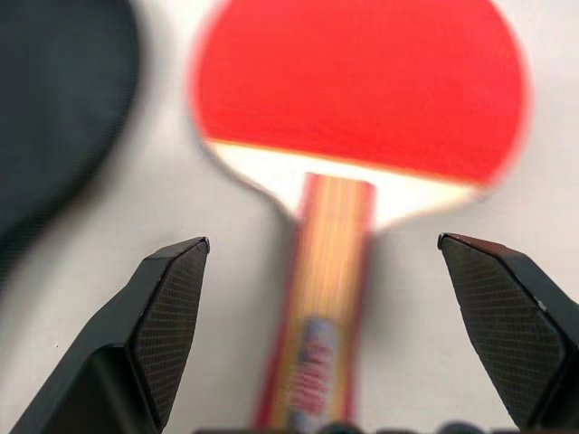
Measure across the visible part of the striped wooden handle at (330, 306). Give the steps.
True size: about 2.3 cm
Edges: (287, 300), (357, 310)
Size in the image = sqrt((357 - 287)^2 + (310 - 300)^2) = 71 px
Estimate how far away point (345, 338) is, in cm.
11.0
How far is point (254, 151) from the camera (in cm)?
14.1
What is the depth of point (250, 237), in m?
0.147
